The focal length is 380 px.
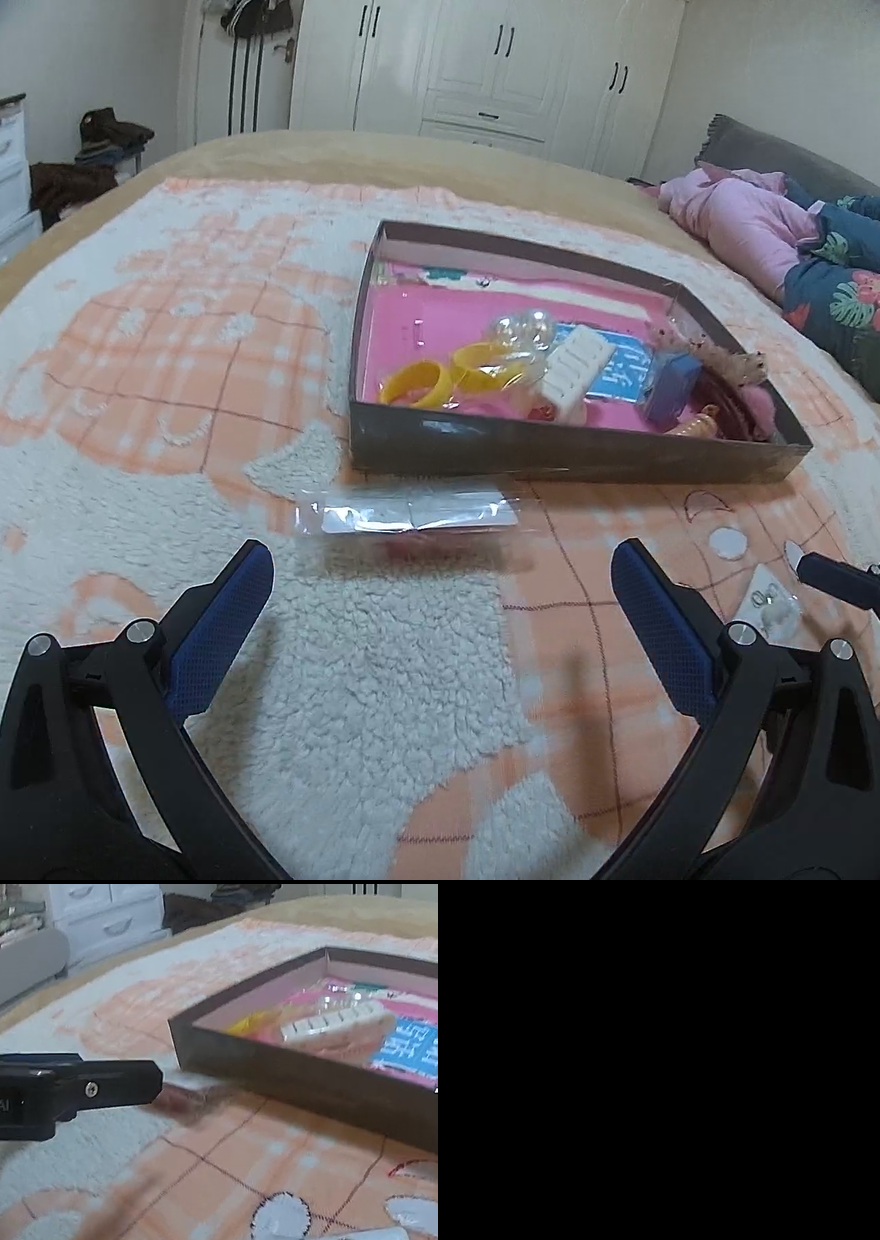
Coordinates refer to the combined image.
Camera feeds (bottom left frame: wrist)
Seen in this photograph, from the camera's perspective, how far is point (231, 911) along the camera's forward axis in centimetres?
182.8

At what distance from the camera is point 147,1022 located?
0.37 meters

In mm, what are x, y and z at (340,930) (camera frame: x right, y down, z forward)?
(209, -256, 665)

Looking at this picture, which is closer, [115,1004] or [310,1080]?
[310,1080]

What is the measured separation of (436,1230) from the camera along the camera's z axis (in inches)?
4.83

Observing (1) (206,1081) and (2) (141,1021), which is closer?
(1) (206,1081)

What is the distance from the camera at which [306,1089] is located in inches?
8.04

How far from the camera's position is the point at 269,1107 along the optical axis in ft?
0.72

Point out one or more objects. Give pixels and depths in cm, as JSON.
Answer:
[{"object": "box", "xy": [407, 1120], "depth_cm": 16.6}]

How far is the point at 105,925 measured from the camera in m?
1.48

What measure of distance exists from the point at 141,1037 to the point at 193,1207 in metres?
0.22

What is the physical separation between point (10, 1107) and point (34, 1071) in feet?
0.04

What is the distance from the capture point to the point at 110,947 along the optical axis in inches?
59.35

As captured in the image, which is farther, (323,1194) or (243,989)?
(243,989)

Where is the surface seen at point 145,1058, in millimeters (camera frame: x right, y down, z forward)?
(-60, -4, 306)

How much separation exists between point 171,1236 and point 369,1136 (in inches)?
4.33

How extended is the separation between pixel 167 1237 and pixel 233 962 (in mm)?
427

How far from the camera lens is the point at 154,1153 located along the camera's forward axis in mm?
195
